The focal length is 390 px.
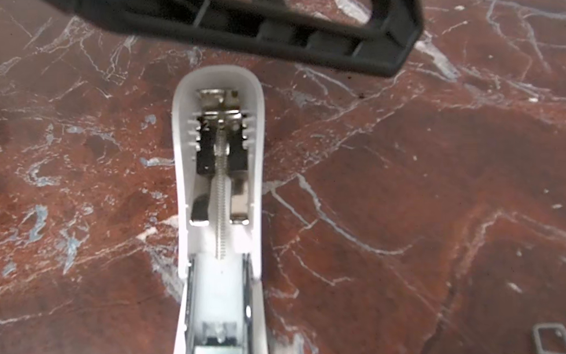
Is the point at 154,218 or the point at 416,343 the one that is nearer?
the point at 416,343

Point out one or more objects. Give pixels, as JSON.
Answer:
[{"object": "small white stapler", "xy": [219, 194]}]

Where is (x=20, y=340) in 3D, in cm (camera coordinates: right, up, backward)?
(-8.0, -4.7, -10.6)

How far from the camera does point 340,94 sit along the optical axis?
179 mm

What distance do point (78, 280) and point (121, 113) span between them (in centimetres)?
7.9

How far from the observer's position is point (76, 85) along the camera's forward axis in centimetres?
18.3

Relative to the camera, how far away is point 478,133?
0.166 meters

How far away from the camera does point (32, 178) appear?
0.476 ft

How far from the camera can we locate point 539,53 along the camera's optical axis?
19.8 centimetres

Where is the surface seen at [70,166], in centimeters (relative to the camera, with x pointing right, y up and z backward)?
(-8.9, 0.4, -14.9)

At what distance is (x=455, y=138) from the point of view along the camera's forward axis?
0.164m

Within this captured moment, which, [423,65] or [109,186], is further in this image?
[423,65]

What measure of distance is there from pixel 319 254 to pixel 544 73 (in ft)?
0.421

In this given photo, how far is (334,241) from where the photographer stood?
0.436 feet

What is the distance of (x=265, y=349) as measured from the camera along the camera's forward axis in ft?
0.353

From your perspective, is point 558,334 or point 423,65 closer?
point 558,334

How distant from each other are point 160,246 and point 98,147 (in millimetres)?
58

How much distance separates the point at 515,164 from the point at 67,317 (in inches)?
6.29
